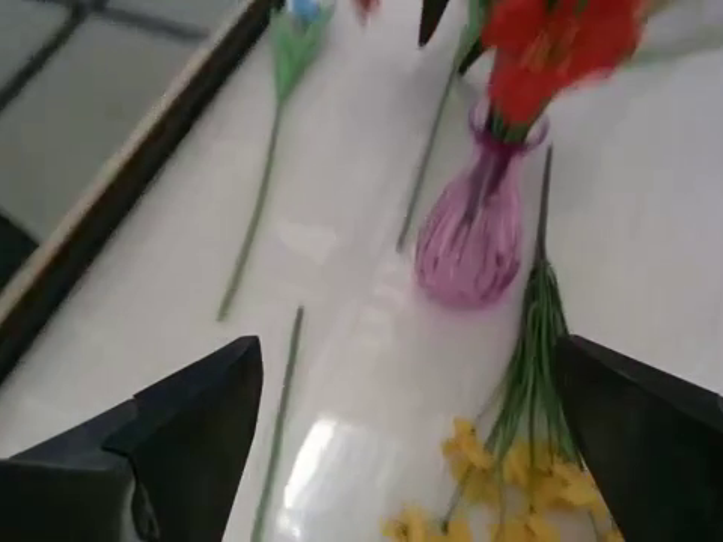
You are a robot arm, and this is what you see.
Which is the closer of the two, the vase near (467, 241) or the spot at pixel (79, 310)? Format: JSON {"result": "vase near (467, 241)"}
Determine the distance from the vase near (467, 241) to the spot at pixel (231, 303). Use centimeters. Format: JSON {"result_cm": 16.5}
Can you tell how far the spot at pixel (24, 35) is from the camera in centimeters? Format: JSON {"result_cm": 165.9}
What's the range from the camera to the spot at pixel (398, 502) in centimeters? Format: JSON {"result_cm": 27.7}
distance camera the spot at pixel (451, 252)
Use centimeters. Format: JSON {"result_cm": 29.2}
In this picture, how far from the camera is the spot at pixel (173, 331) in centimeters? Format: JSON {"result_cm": 32.8}
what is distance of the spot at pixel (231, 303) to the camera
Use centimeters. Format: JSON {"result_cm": 33.5}
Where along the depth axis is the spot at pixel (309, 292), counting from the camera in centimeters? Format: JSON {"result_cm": 33.7}
